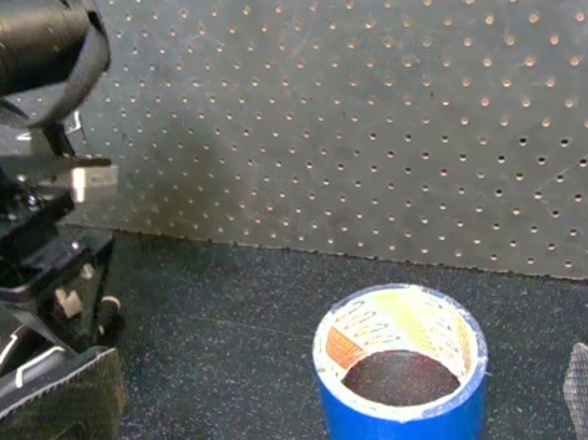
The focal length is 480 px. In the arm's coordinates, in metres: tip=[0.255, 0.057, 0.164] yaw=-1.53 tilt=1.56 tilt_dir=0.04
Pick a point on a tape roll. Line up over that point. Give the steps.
Tape roll: at (400, 370)
Spot straight below the gripper: below the picture
Error right in the picture ≈ 0.020 m
Error up in the picture ≈ 0.138 m
Picture right, in the arm's axes = (cos(yaw), sin(yaw)) = (cos(-1.53), sin(-1.53)) = (0.041, -0.999)
Picture up, in the arm's axes = (-sin(yaw), cos(yaw)) = (0.999, 0.041)
Move = error right × picture right + error up × picture up = 0.020 × (0.041, -0.999) + 0.138 × (0.999, 0.041) = (0.139, -0.014) m
Target = tip + move = (0.255, 0.057) + (0.139, -0.014) = (0.394, 0.043) m
Distance to move = √(0.139² + (-0.014)²) = 0.140 m
Lined up before the move (within 0.02 m)? 0.140 ≥ 0.02, so no
